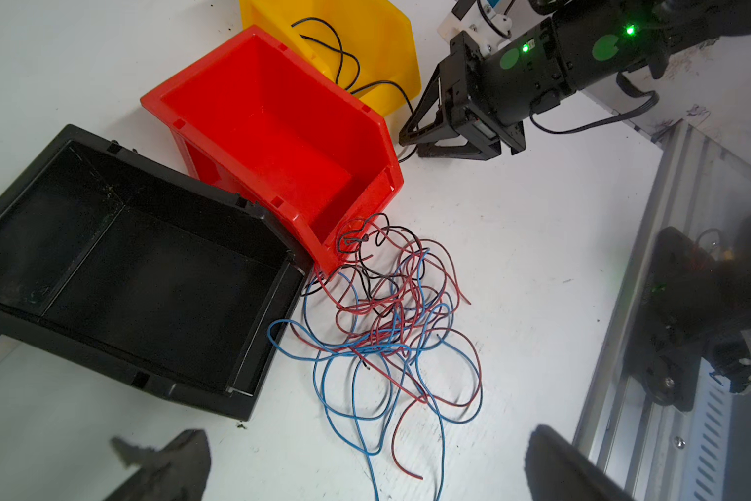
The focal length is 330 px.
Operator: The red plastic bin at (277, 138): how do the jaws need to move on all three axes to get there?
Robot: Left 9.3cm / up 3.3cm / forward 29.1cm
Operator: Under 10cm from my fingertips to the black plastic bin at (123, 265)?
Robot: No
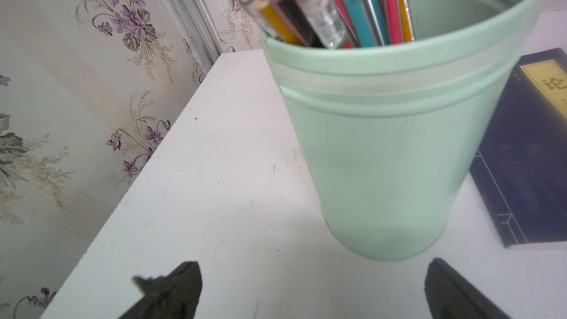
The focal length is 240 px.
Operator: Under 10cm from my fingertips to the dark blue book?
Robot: No
